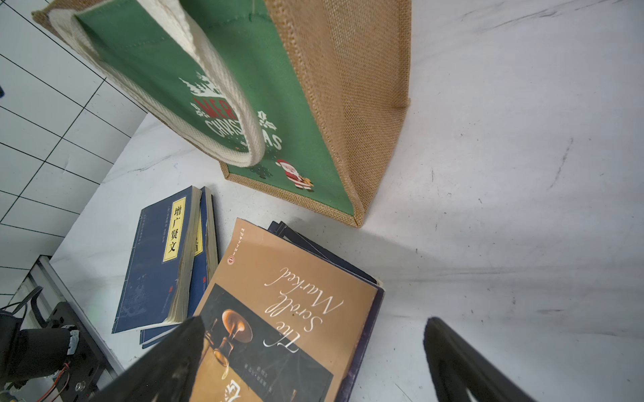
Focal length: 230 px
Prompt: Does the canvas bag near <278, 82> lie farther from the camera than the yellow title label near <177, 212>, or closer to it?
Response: closer

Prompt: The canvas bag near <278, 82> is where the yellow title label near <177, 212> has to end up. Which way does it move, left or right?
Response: right

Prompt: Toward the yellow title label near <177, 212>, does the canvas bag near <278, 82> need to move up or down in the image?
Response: down

